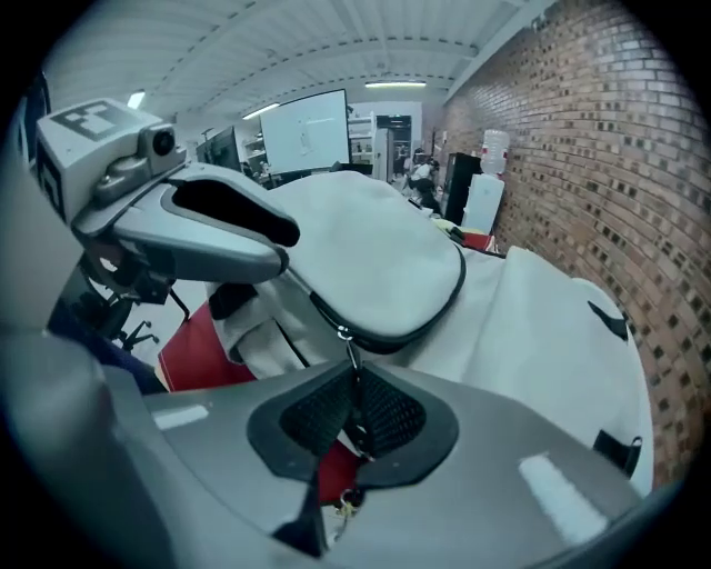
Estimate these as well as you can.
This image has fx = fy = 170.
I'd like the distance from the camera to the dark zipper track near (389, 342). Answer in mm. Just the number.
149
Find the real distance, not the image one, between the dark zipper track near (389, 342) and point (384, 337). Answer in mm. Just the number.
7
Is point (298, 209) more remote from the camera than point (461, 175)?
No.
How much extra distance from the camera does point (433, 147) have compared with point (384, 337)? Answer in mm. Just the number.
3054
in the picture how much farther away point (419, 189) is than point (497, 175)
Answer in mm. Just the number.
477
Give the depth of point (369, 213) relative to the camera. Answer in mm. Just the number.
227
